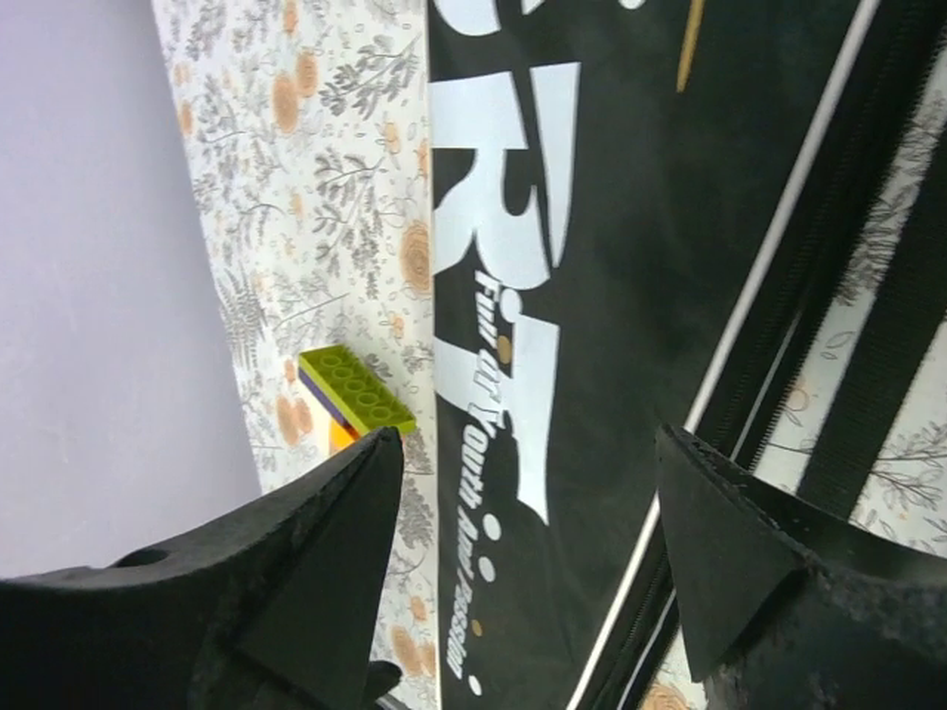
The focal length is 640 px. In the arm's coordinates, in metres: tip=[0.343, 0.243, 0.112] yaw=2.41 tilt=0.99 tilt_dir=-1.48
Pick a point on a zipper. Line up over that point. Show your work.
Zipper: at (817, 244)
Where the gripper would land: (702, 379)
Offset right in the picture ≈ 0.023 m
Offset up in the picture ≈ 0.041 m
Picture right, in the arm's axes = (cos(yaw), sin(yaw)) = (cos(2.41), sin(2.41)) = (-0.744, 0.668)
Picture up, in the arm's axes = (-sin(yaw), cos(yaw)) = (-0.668, -0.744)
Move = offset right × picture right + offset up × picture up = 0.023 × (-0.744, 0.668) + 0.041 × (-0.668, -0.744) = (-0.044, -0.015) m
New position = tip + move = (0.343, 0.243) + (-0.044, -0.015) = (0.299, 0.228) m
Distance to move = √((-0.044)² + (-0.015)²) = 0.046 m
Already lined up (within 0.02 m)? 0.046 ≥ 0.02, so no
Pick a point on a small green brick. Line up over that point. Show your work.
Small green brick: at (360, 395)
Where the gripper would land: (702, 379)
Offset right in the picture ≈ -0.255 m
Offset up in the picture ≈ -0.071 m
Picture right, in the arm's axes = (cos(yaw), sin(yaw)) = (cos(2.41), sin(2.41)) = (-0.744, 0.668)
Picture up, in the arm's axes = (-sin(yaw), cos(yaw)) = (-0.668, -0.744)
Move = offset right × picture right + offset up × picture up = -0.255 × (-0.744, 0.668) + (-0.071) × (-0.668, -0.744) = (0.237, -0.118) m
New position = tip + move = (0.343, 0.243) + (0.237, -0.118) = (0.580, 0.125) m
Distance to move = √(0.237² + (-0.118)²) = 0.265 m
Already lined up (within 0.02 m)? 0.265 ≥ 0.02, so no
